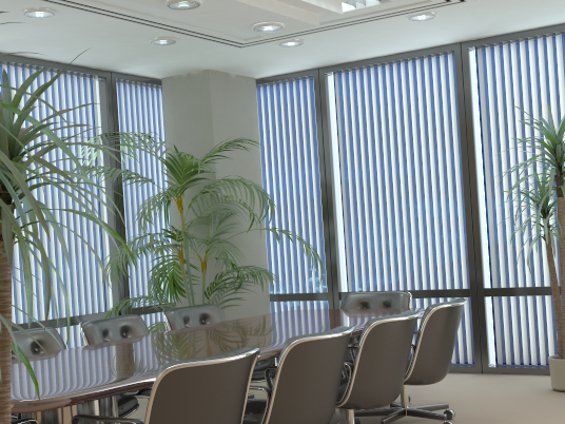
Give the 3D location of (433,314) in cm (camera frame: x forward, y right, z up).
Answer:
(600, 98, -67)

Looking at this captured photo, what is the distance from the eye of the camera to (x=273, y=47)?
8.27 m

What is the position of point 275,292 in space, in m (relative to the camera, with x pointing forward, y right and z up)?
(9.80, -0.07, -0.85)

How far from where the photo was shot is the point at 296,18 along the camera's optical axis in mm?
6479

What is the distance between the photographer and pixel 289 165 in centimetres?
976

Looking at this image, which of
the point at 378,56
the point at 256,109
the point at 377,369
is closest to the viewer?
the point at 377,369

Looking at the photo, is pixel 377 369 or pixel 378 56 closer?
pixel 377 369

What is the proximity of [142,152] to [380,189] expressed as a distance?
239 centimetres

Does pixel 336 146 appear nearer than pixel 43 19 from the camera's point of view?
No

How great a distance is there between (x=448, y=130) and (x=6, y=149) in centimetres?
702

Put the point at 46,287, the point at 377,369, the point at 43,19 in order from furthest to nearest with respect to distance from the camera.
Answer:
1. the point at 43,19
2. the point at 377,369
3. the point at 46,287

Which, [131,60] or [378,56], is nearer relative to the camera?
[131,60]

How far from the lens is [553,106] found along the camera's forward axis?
820cm

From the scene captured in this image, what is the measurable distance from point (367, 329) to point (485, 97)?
13.2 ft

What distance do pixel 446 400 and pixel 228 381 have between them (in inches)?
144

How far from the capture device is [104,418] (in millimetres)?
4006

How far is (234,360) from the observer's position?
4.00 meters

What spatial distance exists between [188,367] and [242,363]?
323 millimetres

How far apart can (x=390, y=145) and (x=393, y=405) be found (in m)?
3.23

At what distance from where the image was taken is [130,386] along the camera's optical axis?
4.18 m

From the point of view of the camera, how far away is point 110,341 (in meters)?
6.08

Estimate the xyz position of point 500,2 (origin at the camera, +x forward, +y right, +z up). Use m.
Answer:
(7.15, 1.66, 1.60)

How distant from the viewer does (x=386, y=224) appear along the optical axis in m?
9.15
